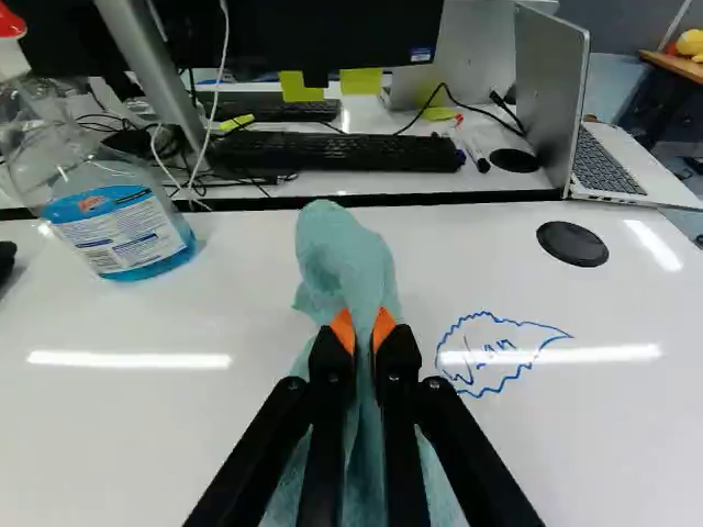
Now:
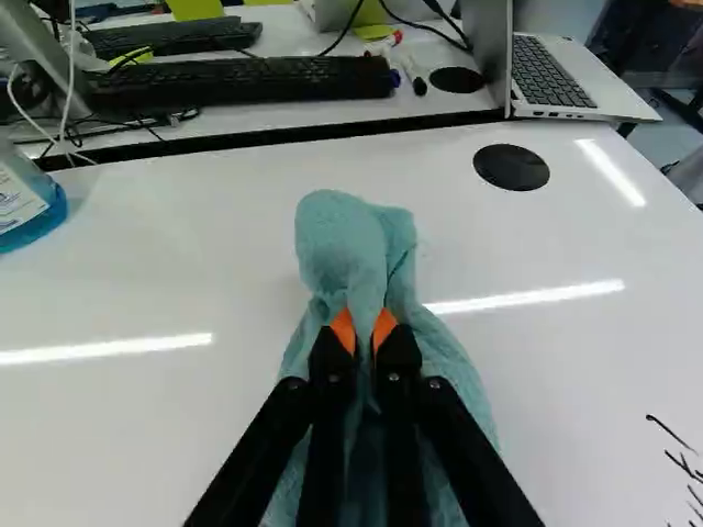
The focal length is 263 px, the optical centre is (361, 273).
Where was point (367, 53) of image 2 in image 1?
[434, 133]
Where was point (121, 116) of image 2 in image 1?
[236, 174]
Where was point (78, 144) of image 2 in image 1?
[201, 193]
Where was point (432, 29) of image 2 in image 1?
[487, 113]
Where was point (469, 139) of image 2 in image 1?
[532, 215]
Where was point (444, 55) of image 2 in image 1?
[500, 137]
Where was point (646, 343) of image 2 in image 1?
out of view
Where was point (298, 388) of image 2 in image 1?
on the gripper
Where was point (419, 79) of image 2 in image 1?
[483, 159]
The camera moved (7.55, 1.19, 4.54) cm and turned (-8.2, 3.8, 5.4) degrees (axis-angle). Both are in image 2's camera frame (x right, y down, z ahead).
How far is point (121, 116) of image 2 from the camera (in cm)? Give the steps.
In image 1: (236, 174)
Lens distortion: too large to triangulate
Depth ≈ 36.1 cm
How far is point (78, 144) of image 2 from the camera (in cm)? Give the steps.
In image 1: (201, 193)
Lens distortion: too large to triangulate
Depth ≈ 33.6 cm
